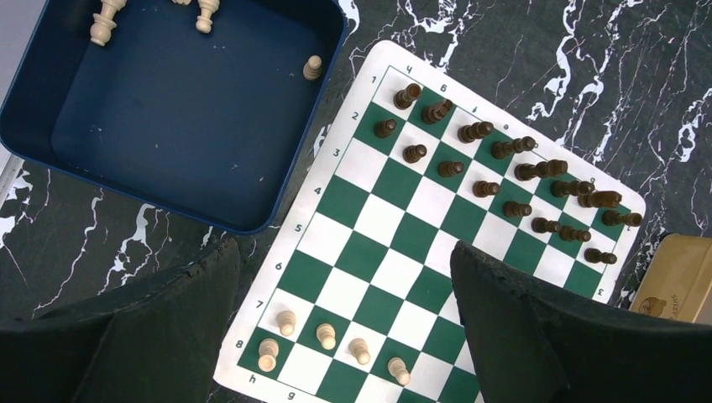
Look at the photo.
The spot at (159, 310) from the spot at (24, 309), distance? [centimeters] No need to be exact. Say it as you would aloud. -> Twenty-nine centimetres.
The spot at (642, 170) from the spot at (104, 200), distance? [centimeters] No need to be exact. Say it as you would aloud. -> Fifty-two centimetres.
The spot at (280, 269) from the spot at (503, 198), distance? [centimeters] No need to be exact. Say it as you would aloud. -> Twenty-two centimetres.
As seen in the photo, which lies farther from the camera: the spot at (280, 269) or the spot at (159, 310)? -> The spot at (280, 269).
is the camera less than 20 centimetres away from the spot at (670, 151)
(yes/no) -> No.
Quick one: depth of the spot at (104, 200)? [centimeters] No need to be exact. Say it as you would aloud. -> Twenty-nine centimetres.
